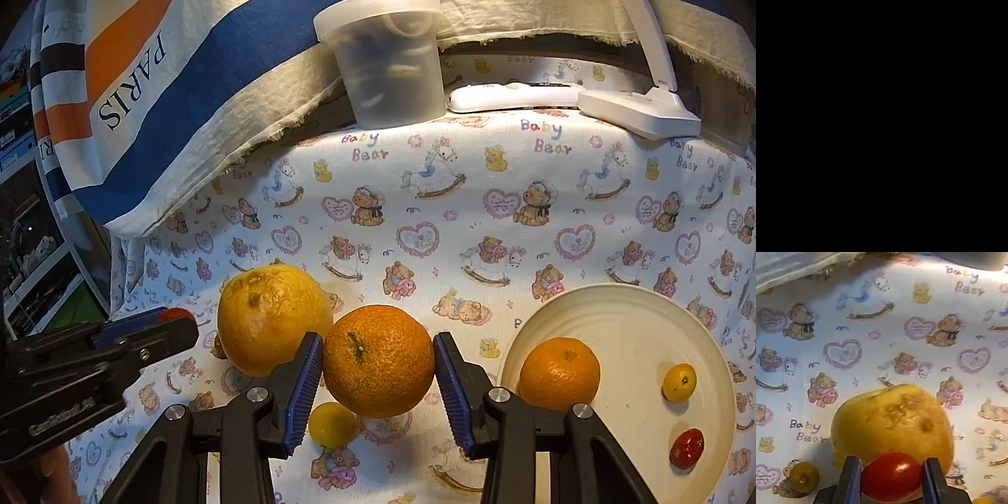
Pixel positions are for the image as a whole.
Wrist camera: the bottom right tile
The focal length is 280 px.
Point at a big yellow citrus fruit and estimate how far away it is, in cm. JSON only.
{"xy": [893, 426], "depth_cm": 16.2}
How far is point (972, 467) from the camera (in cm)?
23.9
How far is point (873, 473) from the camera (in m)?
0.113
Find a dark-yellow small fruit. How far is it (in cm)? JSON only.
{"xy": [805, 476], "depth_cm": 19.5}
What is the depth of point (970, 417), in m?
0.287
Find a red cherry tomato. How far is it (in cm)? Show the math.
Location: (891, 477)
Opposite edges: (891, 451), (891, 503)
Apparent span = 503 - 451 = 52 px
Physical span ≈ 2.2 cm
Depth = focal length × physical span / apparent span = 280 × 2.2 / 52 = 11.8 cm
